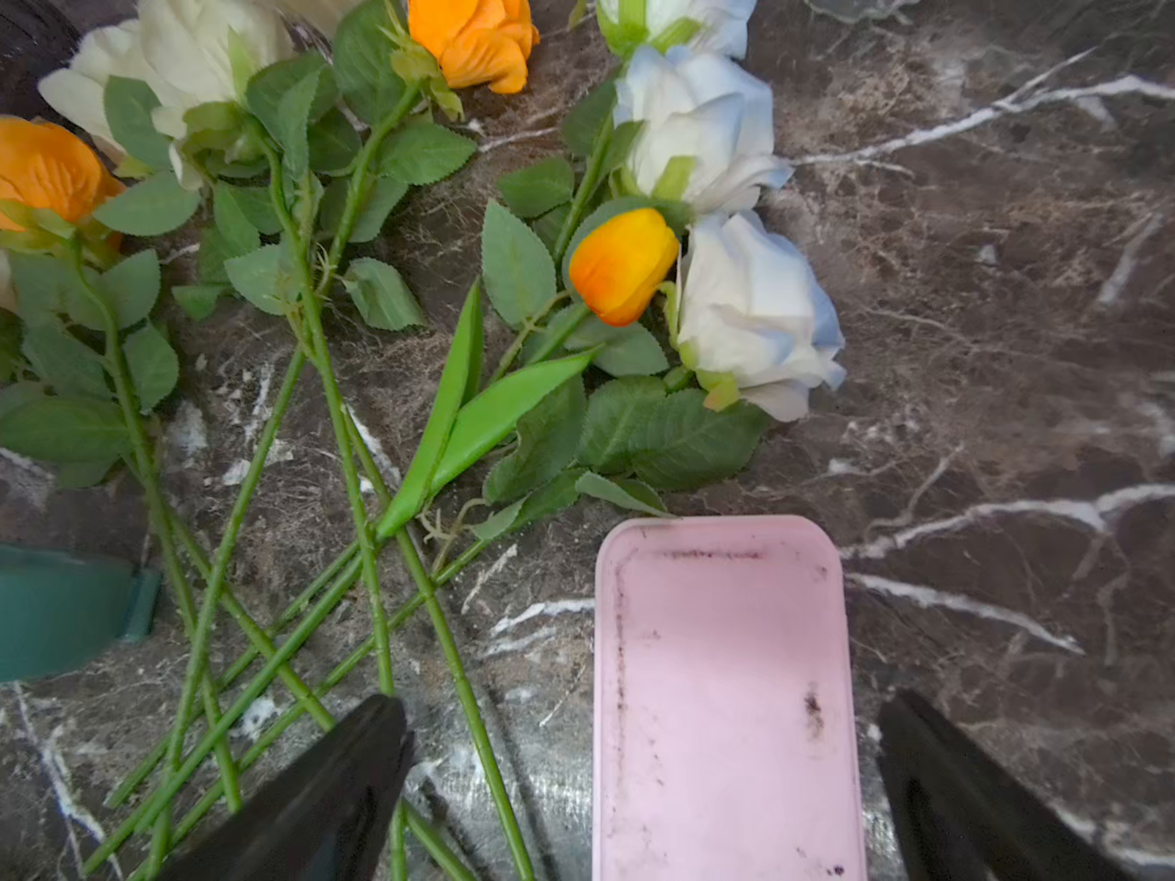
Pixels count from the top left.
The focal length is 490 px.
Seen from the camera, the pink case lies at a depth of 17.6 cm.
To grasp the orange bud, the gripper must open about 3.4 cm.
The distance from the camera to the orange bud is 19.4 cm.
